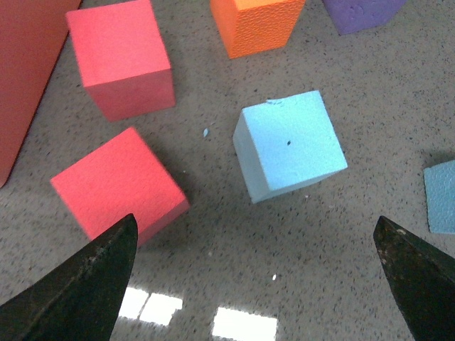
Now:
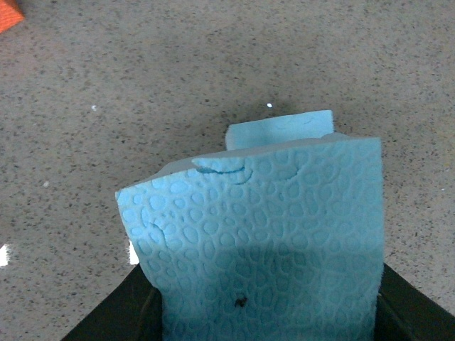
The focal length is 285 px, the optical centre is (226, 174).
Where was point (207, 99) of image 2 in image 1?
[410, 138]
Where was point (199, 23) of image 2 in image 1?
[405, 83]
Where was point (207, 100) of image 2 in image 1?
[409, 138]
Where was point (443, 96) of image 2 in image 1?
out of view
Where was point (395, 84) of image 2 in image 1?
out of view
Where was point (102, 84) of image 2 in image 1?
[334, 107]
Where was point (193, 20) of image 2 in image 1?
[402, 80]
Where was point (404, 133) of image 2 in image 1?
out of view
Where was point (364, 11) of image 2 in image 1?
out of view
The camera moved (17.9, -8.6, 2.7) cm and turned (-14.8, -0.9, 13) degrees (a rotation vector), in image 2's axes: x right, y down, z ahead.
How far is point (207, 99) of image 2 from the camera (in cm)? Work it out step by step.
Match in image 1: (410, 138)
Lens distortion: small
Corrected for the turn = (410, 138) rotated by (14.8, 0.9, -13) degrees = (411, 12)
Shift in x = 411 - 207 = 204 px
Pixels from centre = 411 - 226 = 185 px
Depth = (focal length * move right - pixels from centre * move ahead) / shift = (285 * 17.9 - 185 * 2.7) / 204 = (5101.5 - 499.5) / 204 = 4602 / 204 = 22.6 cm
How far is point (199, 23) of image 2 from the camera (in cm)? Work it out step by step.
Match in image 1: (405, 83)
Lens distortion: small
Corrected for the turn = (405, 83) rotated by (14.8, 0.9, -13) degrees = (401, -56)
Shift in x = 401 - 199 = 202 px
Pixels from centre = 401 - 226 = 175 px
Depth = (focal length * move right - pixels from centre * move ahead) / shift = (285 * 17.9 - 175 * 2.7) / 202 = (5101.5 - 472.5) / 202 = 4629 / 202 = 22.9 cm
